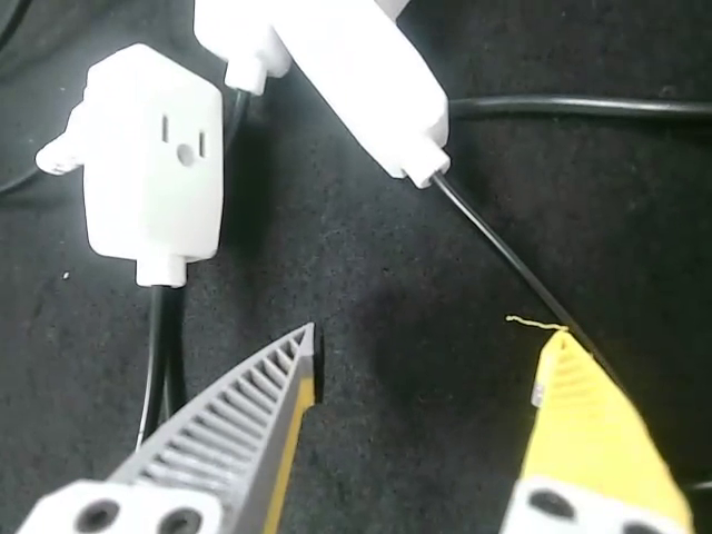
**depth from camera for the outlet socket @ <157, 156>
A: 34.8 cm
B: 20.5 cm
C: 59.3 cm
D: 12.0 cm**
D

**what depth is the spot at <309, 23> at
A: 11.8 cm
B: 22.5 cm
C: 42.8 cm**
A

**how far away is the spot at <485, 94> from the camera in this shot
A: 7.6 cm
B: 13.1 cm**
B

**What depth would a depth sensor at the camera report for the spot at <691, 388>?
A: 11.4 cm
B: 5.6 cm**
A

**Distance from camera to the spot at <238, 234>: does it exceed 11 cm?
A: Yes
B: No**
A

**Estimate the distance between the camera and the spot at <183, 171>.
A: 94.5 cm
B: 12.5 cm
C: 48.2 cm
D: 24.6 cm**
B

